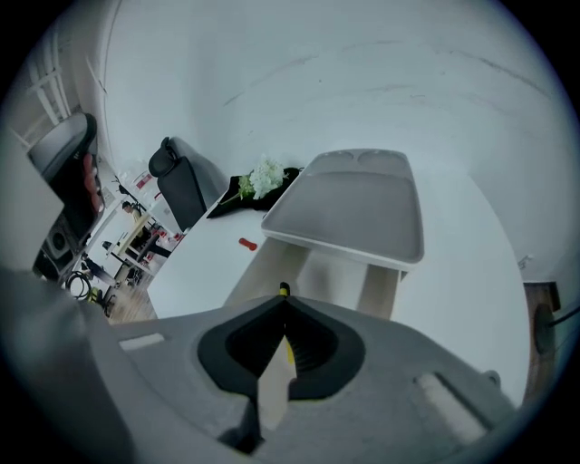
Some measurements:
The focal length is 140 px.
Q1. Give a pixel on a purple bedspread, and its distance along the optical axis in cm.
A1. I'd need a view that shows the purple bedspread, and this one doesn't.

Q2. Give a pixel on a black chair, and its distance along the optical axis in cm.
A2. (181, 191), 65.6 centimeters

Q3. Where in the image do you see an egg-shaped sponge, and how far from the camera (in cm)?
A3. No egg-shaped sponge in view, so I can't say.

